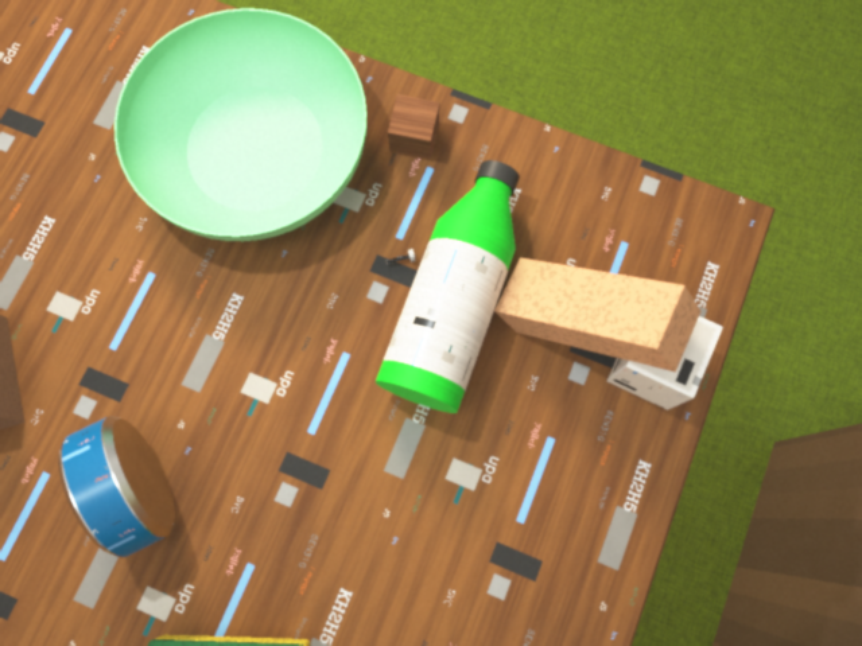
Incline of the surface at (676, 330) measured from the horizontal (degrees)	52°
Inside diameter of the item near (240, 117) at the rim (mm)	175 mm
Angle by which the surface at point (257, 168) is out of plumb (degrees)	90°
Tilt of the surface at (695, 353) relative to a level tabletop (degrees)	0°
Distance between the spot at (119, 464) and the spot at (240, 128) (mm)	274 mm
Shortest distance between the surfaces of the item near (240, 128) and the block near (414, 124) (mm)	16 mm
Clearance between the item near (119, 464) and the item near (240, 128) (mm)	134 mm
